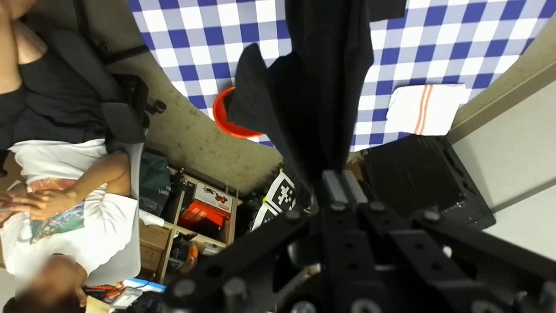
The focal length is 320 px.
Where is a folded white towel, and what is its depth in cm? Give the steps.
Position in the image: (423, 108)
Edge pixels: (388, 109), (458, 109)
Apparent span = 458 - 388 = 70 px
True span: about 19.4 cm
Depth = focal length * true span / apparent span = 320 * 19.4 / 70 = 88.7 cm
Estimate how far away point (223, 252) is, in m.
0.100
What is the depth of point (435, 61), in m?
0.792
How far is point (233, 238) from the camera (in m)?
2.213
